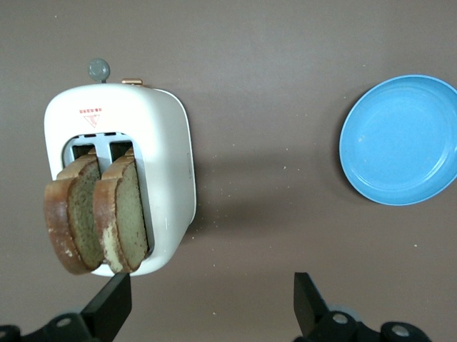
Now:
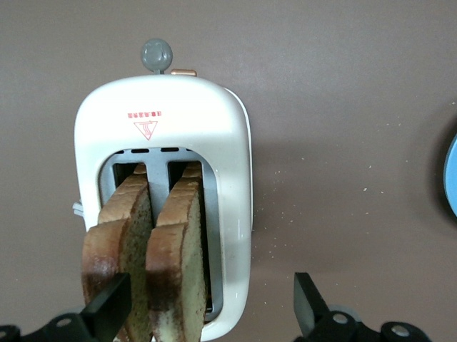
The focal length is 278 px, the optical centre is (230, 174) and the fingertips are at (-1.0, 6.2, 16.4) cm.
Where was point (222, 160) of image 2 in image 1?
[145, 140]
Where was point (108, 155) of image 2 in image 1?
[67, 139]
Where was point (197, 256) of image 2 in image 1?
[136, 207]
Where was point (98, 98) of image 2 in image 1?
[58, 101]
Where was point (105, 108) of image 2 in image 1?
[63, 107]
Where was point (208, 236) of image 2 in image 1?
[142, 193]
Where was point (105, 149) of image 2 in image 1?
[65, 135]
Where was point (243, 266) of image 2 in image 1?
[167, 215]
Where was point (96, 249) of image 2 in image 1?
[53, 193]
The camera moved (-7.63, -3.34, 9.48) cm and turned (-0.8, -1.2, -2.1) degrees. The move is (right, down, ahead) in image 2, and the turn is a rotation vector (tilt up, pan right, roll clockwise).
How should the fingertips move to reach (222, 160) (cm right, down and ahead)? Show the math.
Same point in image 1: (145, 140)
Lens distortion: small
Corrected for the turn = (145, 140) rotated by (0.8, 1.2, 2.1) degrees = (153, 133)
Shift in x = 153 - 222 = -69 px
Pixels from centre = 153 - 230 = -77 px
Depth = (focal length × move right - pixels from centre × move ahead) / shift = (278 × (-7.63) - (-77) × 9.48) / (-69) = (-2121.14 - (-729.96)) / (-69) = -1391.18 / (-69) = 20.2 cm
Right of the camera = (x - centre x) × depth / focal length = (222 - 230) × 20.2 / 278 = -0.6 cm
Down from the camera = (y - centre y) × depth / focal length = (160 - 174) × 20.2 / 278 = -1.0 cm
Offset = (right, down, depth) - fingertips = (-0.6, -1.0, 20.2) - (-1.0, 6.2, 16.4) = (0.4, -7.2, 3.8) cm
Between the fingers? no
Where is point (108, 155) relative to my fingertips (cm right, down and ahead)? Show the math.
Same point in image 1: (67, 139)
Lens distortion: small
Corrected for the turn = (67, 139) rotated by (0.8, 1.2, 2.1) degrees = (76, 130)
Shift in x = 76 - 108 = -32 px
Pixels from centre = 76 - 230 = -154 px
Depth = (focal length × move right - pixels from centre × move ahead) / shift = (278 × (-7.63) - (-154) × 9.48) / (-32) = (-2121.14 - (-1459.92)) / (-32) = -661.22 / (-32) = 20.7 cm
Right of the camera ≈ -9.2 cm
Down from the camera ≈ -1.4 cm
Offset = (right, down, depth) - fingertips = (-9.2, -1.4, 20.7) - (-1.0, 6.2, 16.4) = (-8.2, -7.6, 4.3) cm
Between the fingers? no
